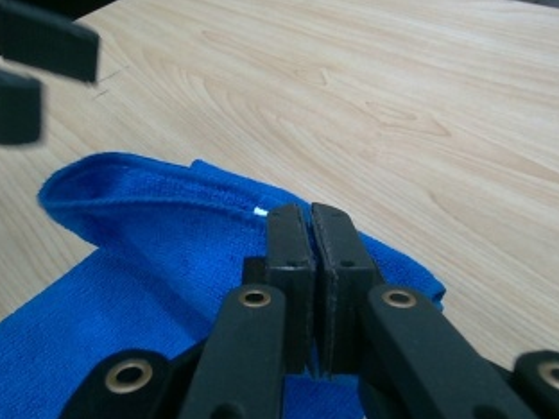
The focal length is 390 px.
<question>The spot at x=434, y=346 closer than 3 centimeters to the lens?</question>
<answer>No</answer>
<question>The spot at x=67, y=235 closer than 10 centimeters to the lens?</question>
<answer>No</answer>
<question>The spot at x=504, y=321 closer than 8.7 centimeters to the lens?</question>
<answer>No</answer>
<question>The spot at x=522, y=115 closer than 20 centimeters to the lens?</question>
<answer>No</answer>
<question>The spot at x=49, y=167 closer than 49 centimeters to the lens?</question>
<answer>Yes</answer>
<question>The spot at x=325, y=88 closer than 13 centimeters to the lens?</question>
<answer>No</answer>
